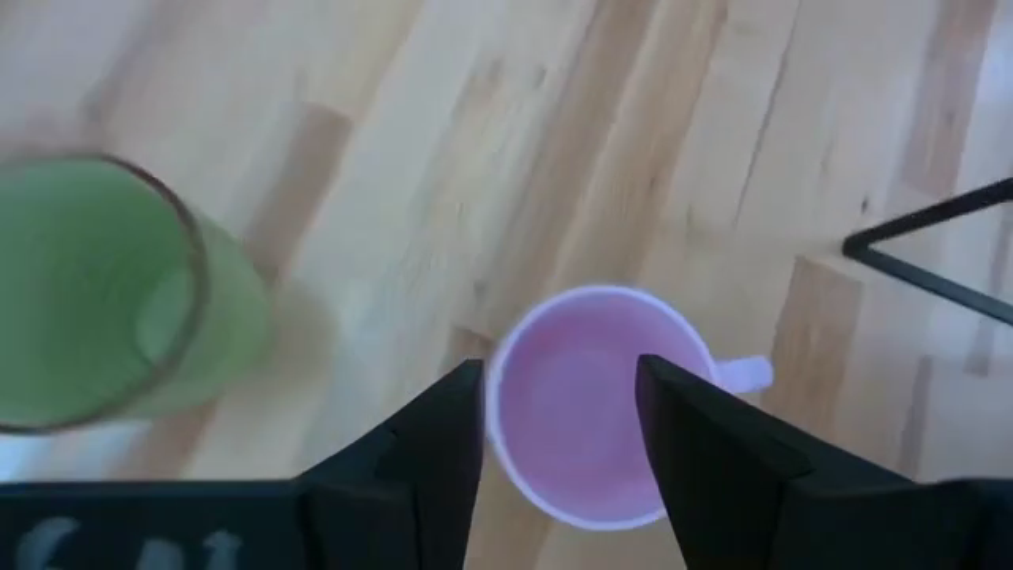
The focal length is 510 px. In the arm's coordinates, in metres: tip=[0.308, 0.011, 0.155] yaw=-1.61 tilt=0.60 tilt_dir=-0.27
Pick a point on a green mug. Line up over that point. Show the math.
Green mug: pixel (135, 322)
Where the gripper would land: (484, 398)
Error right in the image ≈ -0.165 m
Error up in the image ≈ 0.033 m
Image right, in the arm's axes = (cos(yaw), sin(yaw)) = (cos(-1.61), sin(-1.61)) = (-0.039, -0.999)
Image up, in the arm's axes = (-sin(yaw), cos(yaw)) = (0.999, -0.039)
Move = error right * image right + error up * image up = -0.165 * (-0.039, -0.999) + 0.033 * (0.999, -0.039) = (0.039, 0.164) m
New position = tip + move = (0.308, 0.011) + (0.039, 0.164) = (0.347, 0.175) m
Length of the move = sqrt(0.039^2 + 0.164^2) = 0.169 m
Already lined up (within 0.02 m)? 0.169 >= 0.02, so no
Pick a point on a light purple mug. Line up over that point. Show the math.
Light purple mug: pixel (561, 406)
Where the gripper would land: (484, 398)
Error right in the image ≈ 0.038 m
Error up in the image ≈ -0.005 m
Image right, in the arm's axes = (cos(yaw), sin(yaw)) = (cos(-1.61), sin(-1.61)) = (-0.039, -0.999)
Image up, in the arm's axes = (-sin(yaw), cos(yaw)) = (0.999, -0.039)
Move = error right * image right + error up * image up = 0.038 * (-0.039, -0.999) + (-0.005) * (0.999, -0.039) = (-0.006, -0.038) m
New position = tip + move = (0.308, 0.011) + (-0.006, -0.038) = (0.302, -0.027) m
Length of the move = sqrt((-0.006)^2 + (-0.038)^2) = 0.038 m
Already lined up (within 0.02 m)? 0.038 >= 0.02, so no
